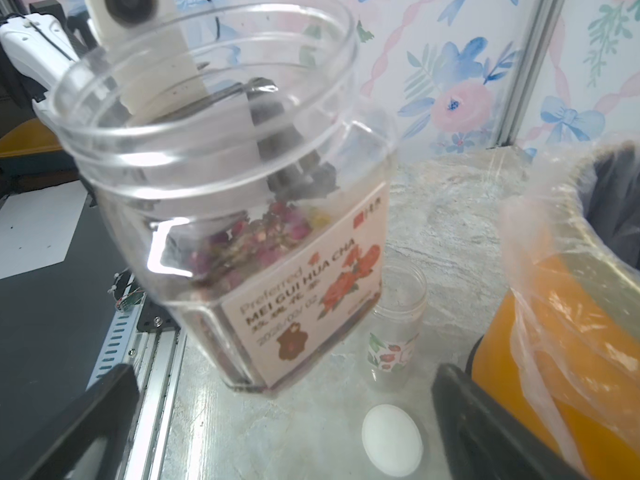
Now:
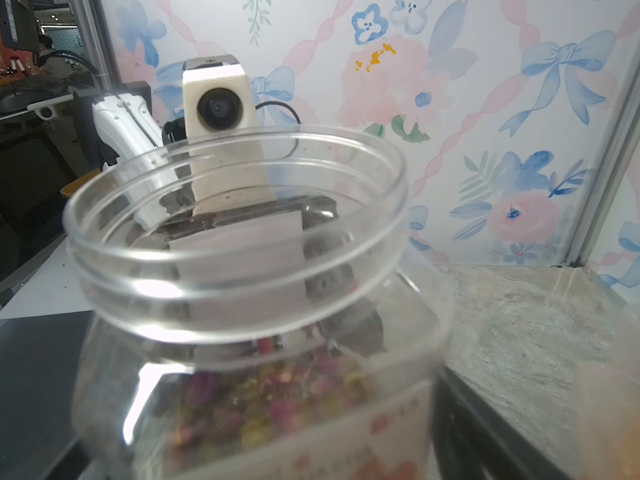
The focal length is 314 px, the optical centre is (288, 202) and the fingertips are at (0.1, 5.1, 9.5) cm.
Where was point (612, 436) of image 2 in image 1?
[525, 243]
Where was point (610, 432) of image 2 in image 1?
[523, 240]
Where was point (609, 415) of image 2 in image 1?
[523, 229]
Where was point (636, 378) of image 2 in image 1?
[544, 195]
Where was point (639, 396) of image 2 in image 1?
[546, 207]
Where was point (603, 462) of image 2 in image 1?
[516, 260]
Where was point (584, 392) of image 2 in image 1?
[506, 219]
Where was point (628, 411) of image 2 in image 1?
[537, 222]
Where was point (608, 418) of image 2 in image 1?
[522, 231]
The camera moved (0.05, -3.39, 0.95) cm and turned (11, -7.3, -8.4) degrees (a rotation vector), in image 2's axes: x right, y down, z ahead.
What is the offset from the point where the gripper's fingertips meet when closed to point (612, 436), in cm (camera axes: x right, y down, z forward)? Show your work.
Match in image 1: (525, 243)
Lens distortion: small, but non-square pixels can throw off triangulation
Depth ≈ 18.1 cm
Right of the camera ≈ 18.8 cm
Down from the camera ≈ 12.6 cm
From the fingertips = (right, down, depth) − fingertips = (18.8, 12.6, 18.1) − (0.1, 5.1, 9.5) = (18.7, 7.5, 8.6) cm
Between the fingers? no
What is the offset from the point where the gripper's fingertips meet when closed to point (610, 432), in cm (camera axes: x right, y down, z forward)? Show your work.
Match in image 1: (523, 240)
Lens distortion: small, but non-square pixels can throw off triangulation
Depth ≈ 18.3 cm
Right of the camera ≈ 18.9 cm
Down from the camera ≈ 12.5 cm
From the fingertips = (right, down, depth) − fingertips = (18.9, 12.5, 18.3) − (0.1, 5.1, 9.5) = (18.8, 7.4, 8.8) cm
Between the fingers? no
